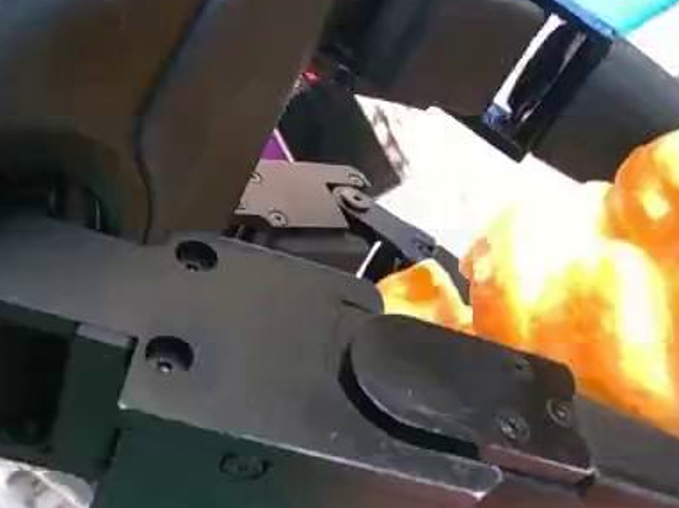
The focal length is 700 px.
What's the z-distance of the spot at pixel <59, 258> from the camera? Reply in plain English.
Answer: 6.1 centimeters or so.
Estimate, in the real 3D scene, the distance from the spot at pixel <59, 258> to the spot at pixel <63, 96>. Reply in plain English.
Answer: That's roughly 1.4 centimeters.
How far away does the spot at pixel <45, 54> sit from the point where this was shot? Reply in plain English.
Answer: Estimated at 5.6 centimeters.
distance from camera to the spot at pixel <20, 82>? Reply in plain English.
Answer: Estimated at 5.6 centimeters.
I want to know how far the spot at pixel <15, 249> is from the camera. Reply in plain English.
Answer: 6.0 centimeters or so.
